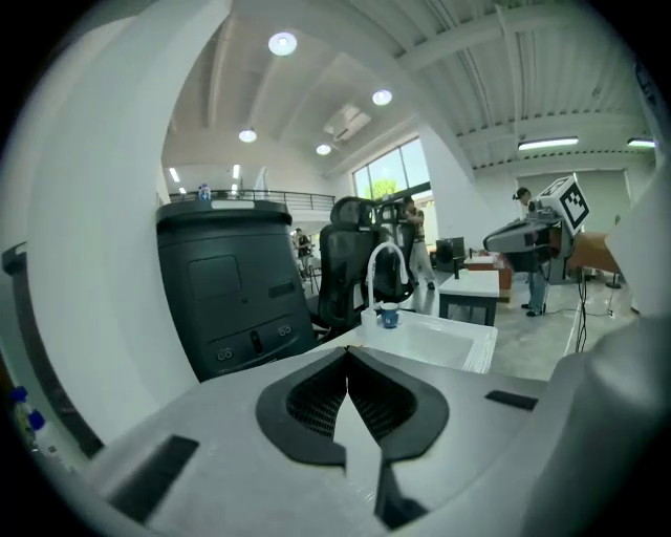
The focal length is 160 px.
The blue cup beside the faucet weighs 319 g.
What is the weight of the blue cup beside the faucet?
319 g
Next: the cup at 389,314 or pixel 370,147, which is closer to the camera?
cup at 389,314
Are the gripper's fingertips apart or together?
together, closed
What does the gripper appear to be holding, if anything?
nothing
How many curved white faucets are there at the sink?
one
